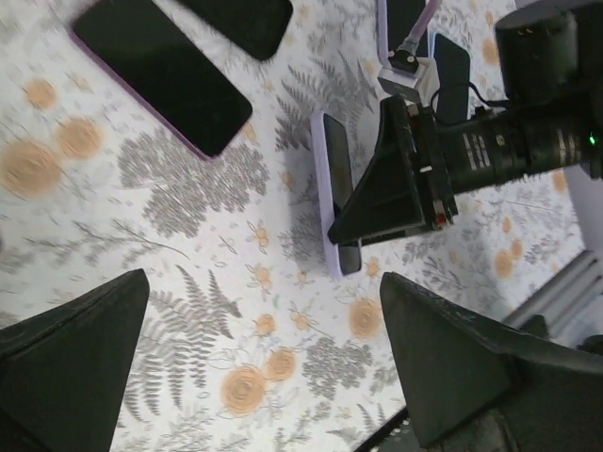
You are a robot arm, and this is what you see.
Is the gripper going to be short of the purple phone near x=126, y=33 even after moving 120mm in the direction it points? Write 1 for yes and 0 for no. 1
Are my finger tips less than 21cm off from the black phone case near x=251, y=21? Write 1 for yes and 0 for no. 0
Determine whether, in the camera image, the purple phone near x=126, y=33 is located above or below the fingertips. Above
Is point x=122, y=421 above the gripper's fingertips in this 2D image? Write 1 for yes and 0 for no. 0
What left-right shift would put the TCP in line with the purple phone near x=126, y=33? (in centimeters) Left by 10.6cm
